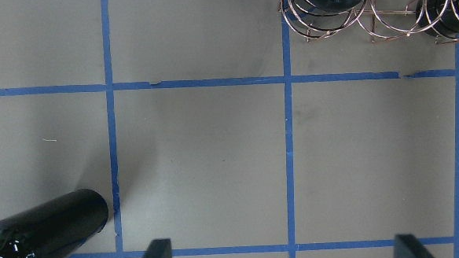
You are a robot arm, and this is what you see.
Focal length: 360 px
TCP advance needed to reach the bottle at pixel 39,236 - 20 cm
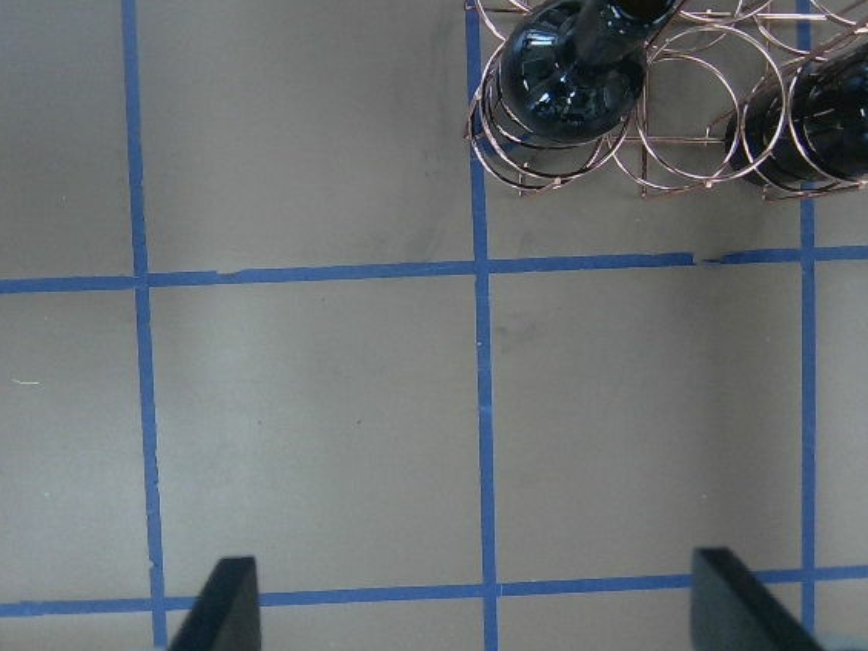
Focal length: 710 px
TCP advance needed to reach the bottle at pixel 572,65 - 17 cm
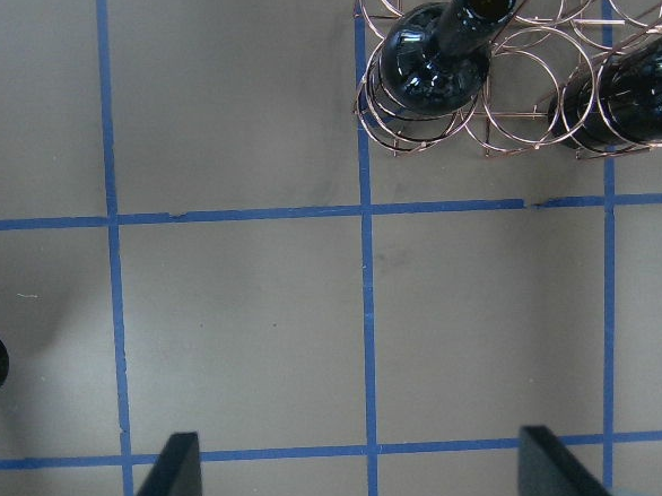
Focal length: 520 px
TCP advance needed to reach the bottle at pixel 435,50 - 16 cm
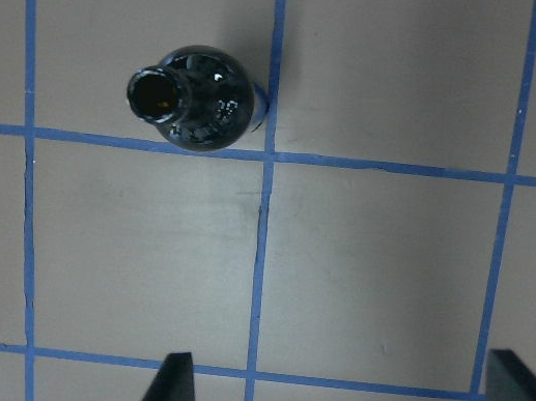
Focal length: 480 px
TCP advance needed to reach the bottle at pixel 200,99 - 14 cm
